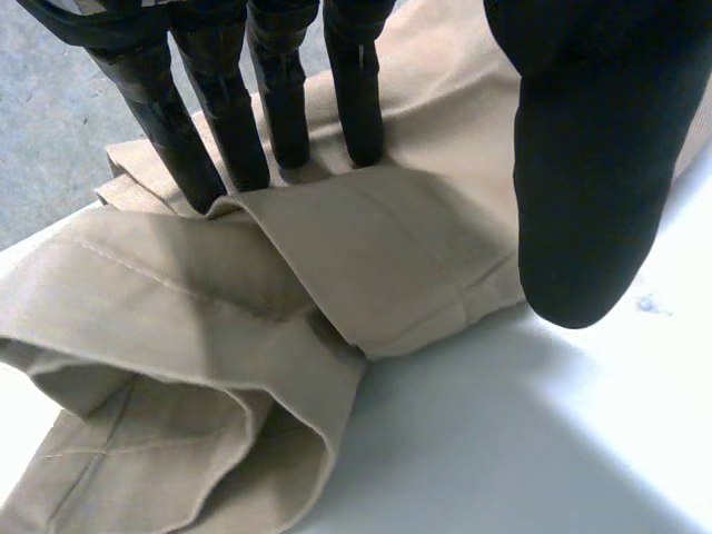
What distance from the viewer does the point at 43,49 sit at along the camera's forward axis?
1.856 ft

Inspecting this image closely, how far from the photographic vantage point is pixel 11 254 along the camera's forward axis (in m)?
0.57

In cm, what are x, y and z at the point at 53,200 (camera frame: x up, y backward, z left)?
(10.2, -62.9, 44.0)

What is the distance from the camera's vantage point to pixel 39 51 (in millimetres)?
564

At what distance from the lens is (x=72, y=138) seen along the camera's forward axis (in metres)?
0.61

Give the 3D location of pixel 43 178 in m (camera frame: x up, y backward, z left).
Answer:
(0.131, -0.615, 0.445)

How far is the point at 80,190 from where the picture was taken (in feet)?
2.10

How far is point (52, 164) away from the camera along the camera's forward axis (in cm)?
61.3

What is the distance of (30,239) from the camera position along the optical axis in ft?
2.00

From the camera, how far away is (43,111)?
23.17 inches

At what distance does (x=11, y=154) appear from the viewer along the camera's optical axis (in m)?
0.59
